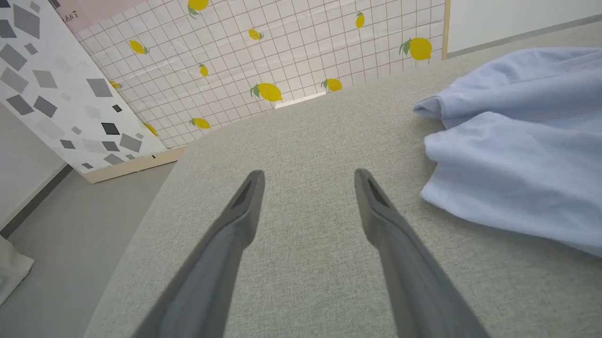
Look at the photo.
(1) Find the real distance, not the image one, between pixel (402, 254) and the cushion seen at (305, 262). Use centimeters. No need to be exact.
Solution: Approximately 14 cm
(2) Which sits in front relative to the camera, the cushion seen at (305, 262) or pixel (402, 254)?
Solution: Pixel (402, 254)
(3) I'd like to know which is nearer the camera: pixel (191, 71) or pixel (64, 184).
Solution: Pixel (191, 71)
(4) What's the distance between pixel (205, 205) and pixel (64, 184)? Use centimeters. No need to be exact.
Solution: Approximately 168 cm
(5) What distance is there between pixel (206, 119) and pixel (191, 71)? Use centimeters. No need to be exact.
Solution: Approximately 20 cm
